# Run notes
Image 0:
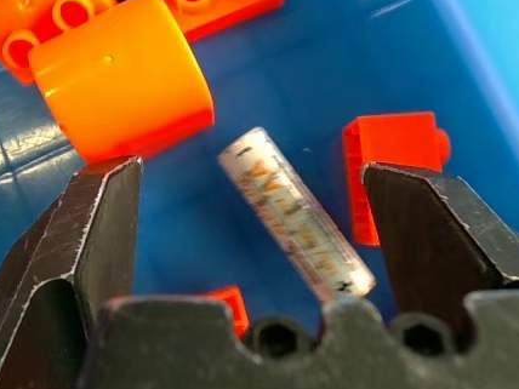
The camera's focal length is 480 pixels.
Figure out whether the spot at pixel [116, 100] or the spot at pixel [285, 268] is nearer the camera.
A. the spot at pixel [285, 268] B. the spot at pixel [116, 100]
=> B.
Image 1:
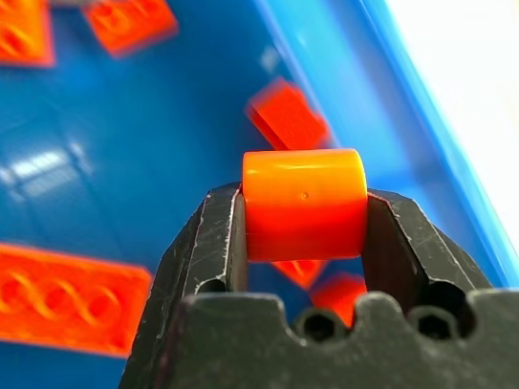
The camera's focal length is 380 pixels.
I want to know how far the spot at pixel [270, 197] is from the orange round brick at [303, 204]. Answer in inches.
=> 0.3 in
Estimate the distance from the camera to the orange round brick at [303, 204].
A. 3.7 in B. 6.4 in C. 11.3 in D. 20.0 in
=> A.
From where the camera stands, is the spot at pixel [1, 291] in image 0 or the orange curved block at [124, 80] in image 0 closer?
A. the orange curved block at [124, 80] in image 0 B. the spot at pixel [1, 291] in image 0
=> B.
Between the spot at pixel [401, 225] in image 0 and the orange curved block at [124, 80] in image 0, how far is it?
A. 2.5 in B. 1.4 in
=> A.
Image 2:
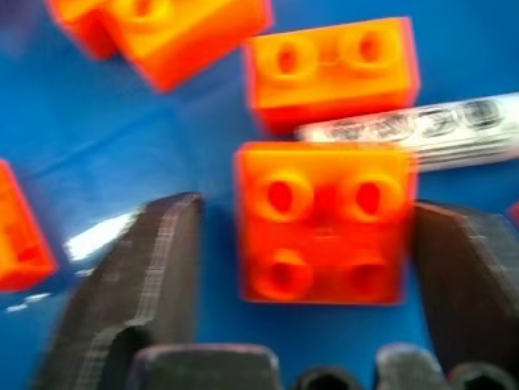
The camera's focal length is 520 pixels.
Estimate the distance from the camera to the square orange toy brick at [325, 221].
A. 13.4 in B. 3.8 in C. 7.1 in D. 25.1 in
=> B.
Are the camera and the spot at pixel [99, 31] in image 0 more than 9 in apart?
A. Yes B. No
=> B.
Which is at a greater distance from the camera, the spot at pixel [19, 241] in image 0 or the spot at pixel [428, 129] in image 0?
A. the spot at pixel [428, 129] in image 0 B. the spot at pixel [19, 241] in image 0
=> A.
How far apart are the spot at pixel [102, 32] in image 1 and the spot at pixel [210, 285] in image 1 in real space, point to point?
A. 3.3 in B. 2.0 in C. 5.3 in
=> C.
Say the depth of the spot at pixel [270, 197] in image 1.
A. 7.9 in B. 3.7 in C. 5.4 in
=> B.
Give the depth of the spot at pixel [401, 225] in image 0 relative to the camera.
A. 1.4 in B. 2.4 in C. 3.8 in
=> C.
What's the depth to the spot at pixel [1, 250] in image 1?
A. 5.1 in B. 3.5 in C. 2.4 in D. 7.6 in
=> A.
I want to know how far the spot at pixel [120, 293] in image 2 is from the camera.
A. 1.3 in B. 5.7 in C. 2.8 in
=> C.
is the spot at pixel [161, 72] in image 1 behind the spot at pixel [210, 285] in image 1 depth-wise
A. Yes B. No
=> A.
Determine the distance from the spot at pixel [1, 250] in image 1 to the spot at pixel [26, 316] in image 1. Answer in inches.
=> 0.9 in
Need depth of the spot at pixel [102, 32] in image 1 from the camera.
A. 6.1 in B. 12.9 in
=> A.
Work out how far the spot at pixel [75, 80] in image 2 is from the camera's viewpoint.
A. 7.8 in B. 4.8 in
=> B.
